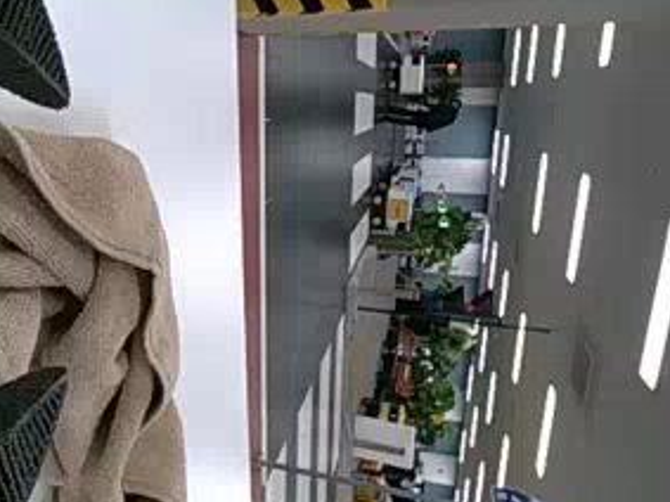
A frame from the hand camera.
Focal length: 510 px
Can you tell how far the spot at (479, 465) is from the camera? 1103.4 cm.
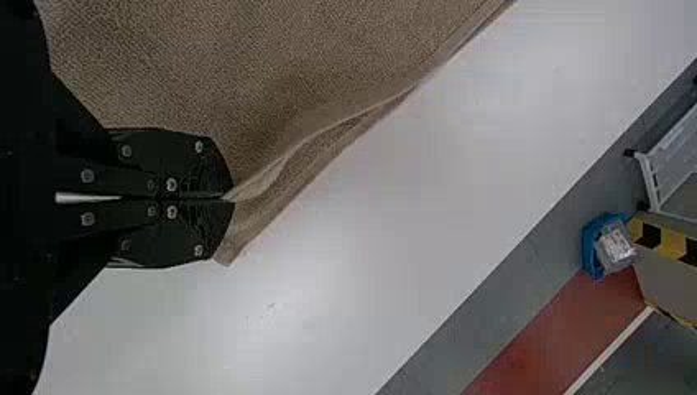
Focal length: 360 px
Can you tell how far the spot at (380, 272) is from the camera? 30.4 cm.
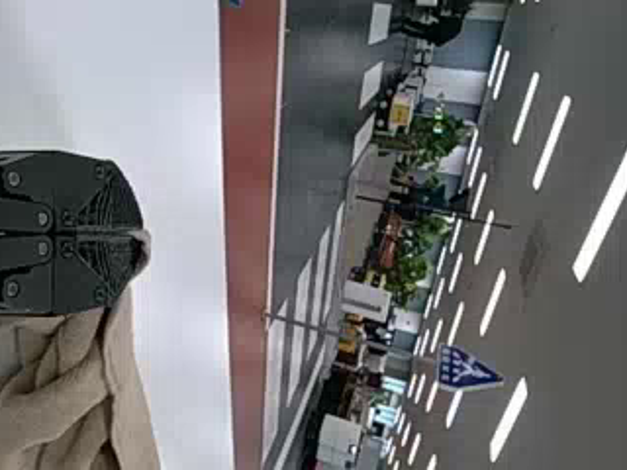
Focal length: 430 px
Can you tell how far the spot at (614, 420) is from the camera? 318.6 cm.
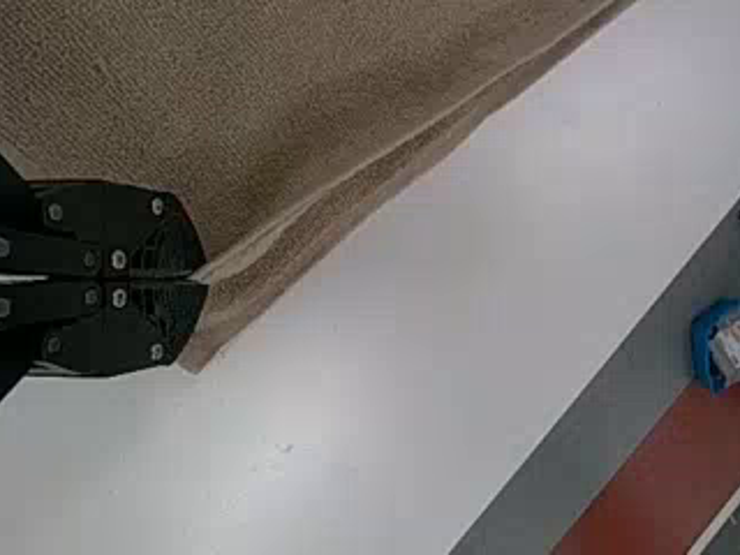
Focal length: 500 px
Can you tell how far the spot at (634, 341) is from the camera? 165.5 cm.
